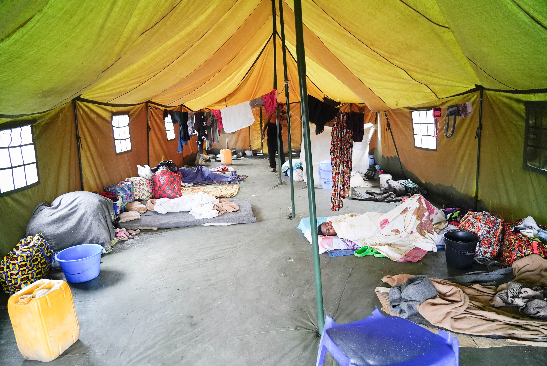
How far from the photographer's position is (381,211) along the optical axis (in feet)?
17.7

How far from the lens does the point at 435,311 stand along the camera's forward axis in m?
2.46

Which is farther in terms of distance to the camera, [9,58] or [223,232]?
[223,232]

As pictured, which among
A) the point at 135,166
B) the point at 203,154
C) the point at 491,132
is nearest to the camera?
the point at 491,132

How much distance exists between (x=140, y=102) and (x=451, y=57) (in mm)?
5727

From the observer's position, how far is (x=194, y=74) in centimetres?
524

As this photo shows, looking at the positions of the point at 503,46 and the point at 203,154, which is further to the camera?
the point at 203,154

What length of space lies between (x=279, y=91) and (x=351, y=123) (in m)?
4.81

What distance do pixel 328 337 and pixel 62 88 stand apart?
3.01 meters

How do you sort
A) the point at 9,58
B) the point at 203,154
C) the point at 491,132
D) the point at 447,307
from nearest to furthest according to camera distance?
the point at 9,58
the point at 447,307
the point at 491,132
the point at 203,154

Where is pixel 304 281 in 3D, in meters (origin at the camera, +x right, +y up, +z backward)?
(0.30, -0.97, -3.28)

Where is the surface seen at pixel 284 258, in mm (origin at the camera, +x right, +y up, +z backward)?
(123, -863, -3812)

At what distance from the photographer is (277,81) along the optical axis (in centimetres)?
898

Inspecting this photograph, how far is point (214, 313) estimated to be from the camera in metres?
2.80

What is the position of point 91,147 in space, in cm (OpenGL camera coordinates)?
(-292, 57, -535)

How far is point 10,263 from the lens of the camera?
120 inches

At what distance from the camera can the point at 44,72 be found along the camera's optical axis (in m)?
2.38

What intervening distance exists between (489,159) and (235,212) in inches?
144

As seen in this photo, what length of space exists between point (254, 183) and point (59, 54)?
19.4ft

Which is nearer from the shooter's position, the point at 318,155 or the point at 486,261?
the point at 486,261

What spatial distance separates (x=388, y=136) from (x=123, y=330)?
6.95 metres

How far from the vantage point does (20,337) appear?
7.41 ft

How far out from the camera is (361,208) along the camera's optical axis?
5.63 m
